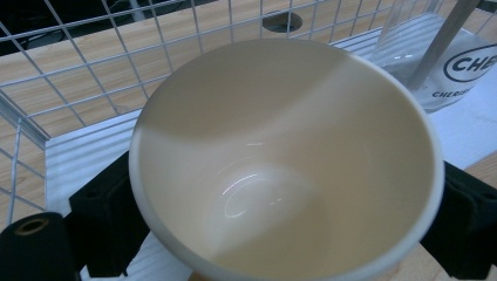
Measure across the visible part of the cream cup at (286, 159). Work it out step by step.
Real size ≈ 8.1 cm
Edges: (129, 159), (441, 159)
Apparent size = 441 − 129 = 312 px
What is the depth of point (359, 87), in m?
0.09
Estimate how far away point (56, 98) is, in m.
0.23
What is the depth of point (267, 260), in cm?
10.1
